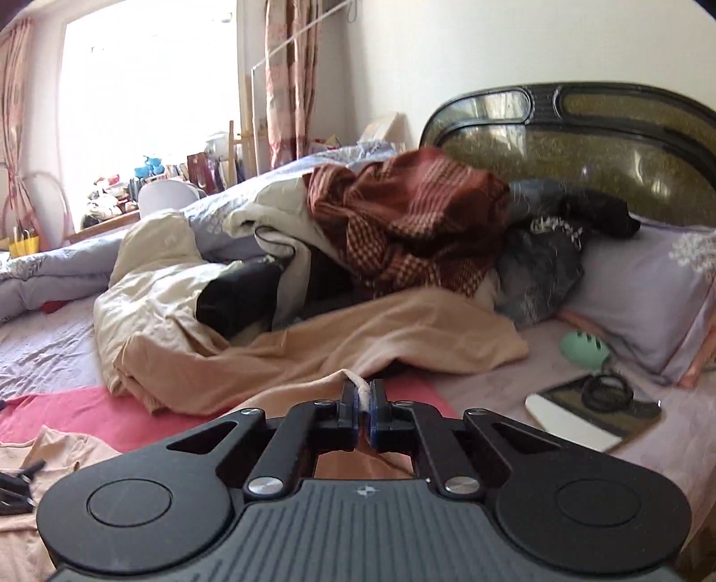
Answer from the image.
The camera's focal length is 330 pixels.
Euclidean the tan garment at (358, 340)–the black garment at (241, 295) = 178 mm
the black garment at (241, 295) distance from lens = 458 mm
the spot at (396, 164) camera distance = 669 mm
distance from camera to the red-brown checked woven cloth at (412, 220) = 539 mm
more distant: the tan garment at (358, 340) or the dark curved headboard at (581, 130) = the dark curved headboard
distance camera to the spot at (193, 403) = 383 mm
